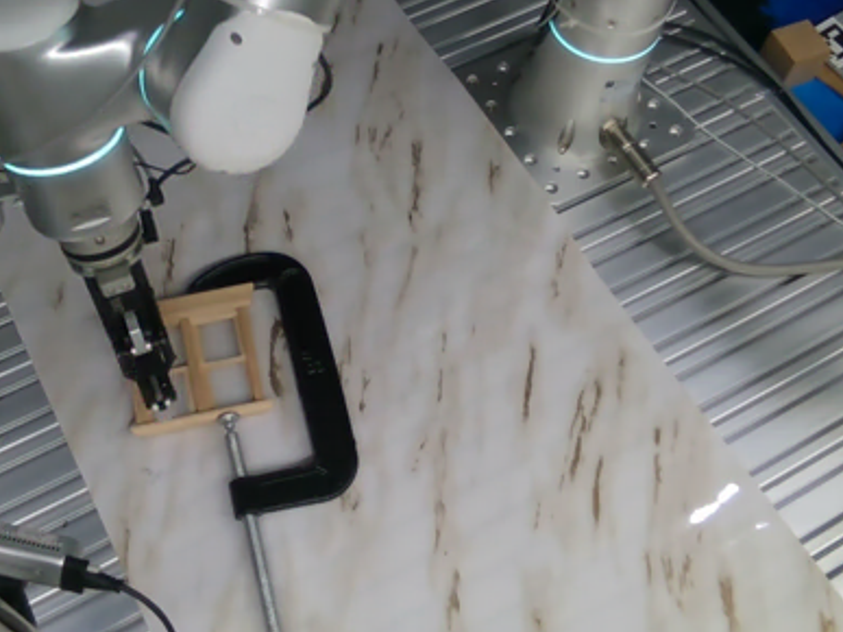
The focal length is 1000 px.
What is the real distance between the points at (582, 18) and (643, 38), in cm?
7.0
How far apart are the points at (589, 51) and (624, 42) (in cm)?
3.7
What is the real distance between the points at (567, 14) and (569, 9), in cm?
0.7
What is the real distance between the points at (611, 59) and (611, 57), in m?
0.003
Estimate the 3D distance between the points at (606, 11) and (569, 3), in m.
0.044
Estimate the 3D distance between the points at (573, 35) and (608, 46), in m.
0.038
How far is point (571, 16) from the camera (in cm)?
105.1
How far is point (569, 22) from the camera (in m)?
1.059
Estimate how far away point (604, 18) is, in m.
1.025
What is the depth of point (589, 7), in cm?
102.4
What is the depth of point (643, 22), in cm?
102.9
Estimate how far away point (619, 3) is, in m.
1.002
